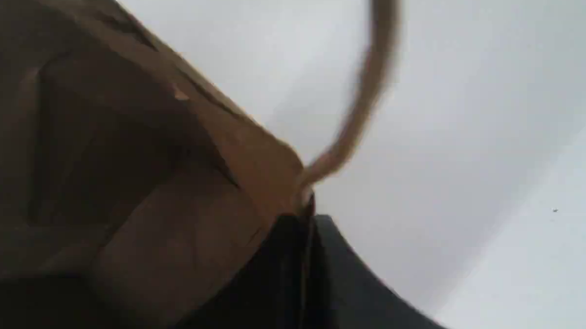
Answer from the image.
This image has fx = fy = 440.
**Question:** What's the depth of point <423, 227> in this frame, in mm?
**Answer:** around 307 mm

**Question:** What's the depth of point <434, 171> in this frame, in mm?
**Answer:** around 307 mm

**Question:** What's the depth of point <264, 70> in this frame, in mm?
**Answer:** around 451 mm

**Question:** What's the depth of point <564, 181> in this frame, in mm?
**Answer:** around 249 mm

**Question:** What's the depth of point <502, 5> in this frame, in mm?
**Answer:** around 289 mm

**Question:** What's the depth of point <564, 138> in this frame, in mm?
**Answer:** around 252 mm

